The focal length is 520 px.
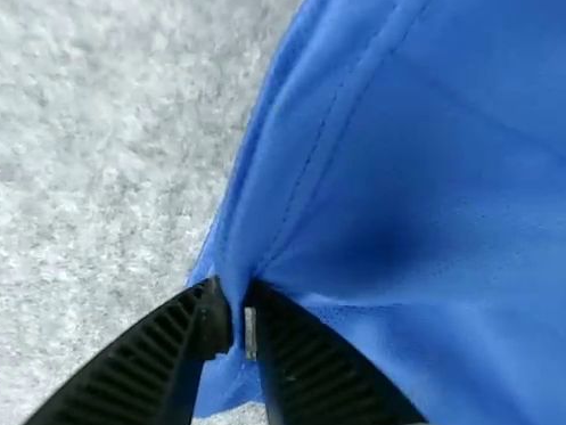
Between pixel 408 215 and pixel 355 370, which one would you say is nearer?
pixel 355 370

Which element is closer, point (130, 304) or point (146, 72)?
point (146, 72)

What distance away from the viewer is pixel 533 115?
0.119 metres

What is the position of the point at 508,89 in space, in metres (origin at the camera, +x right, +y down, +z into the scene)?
(0.049, -0.027, 0.116)

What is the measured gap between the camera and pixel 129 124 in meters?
0.121

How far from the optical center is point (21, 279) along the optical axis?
0.146 meters

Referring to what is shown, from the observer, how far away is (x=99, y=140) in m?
0.123

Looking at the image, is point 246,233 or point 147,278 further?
point 147,278

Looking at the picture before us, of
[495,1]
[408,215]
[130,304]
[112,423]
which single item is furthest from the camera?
[130,304]

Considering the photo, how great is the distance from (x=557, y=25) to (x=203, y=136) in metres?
0.079

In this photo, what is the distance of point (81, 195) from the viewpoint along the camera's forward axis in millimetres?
132

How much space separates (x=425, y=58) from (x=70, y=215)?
96 millimetres

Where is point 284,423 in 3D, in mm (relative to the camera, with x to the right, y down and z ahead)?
(0, 33, 82)

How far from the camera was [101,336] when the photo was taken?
16.0 centimetres

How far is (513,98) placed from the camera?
0.384 feet

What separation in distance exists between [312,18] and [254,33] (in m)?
0.013

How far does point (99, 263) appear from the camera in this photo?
14.4 centimetres

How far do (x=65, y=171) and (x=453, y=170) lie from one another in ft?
0.311

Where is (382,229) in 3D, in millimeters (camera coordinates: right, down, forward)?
(24, 4, 130)

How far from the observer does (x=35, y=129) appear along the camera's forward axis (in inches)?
4.75

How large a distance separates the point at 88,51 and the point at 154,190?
3.7 cm

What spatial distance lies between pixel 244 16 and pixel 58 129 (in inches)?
2.03

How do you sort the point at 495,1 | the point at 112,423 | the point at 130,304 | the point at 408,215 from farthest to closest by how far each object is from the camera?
the point at 130,304 > the point at 408,215 > the point at 495,1 > the point at 112,423
